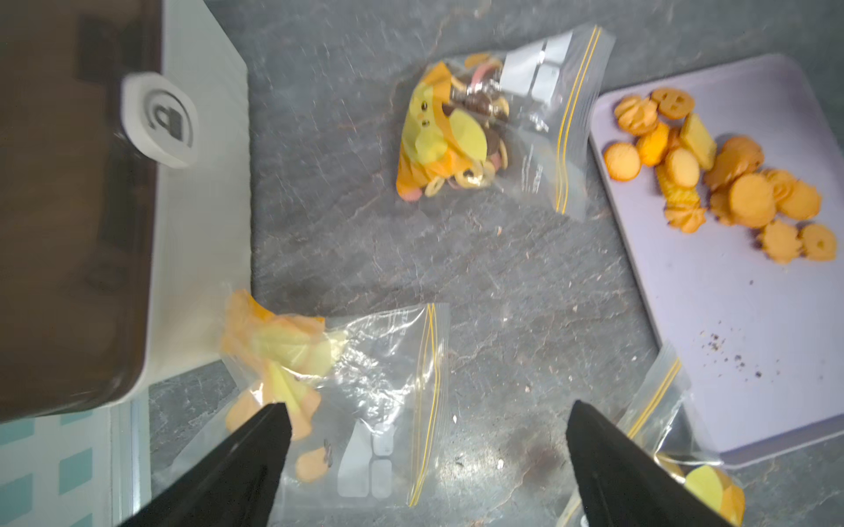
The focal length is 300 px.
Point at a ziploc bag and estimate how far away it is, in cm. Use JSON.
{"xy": [499, 108], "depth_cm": 27.9}
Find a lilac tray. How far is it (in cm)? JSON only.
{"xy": [748, 317], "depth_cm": 31.3}
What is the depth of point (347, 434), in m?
0.294
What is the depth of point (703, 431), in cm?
29.5
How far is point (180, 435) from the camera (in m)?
0.293
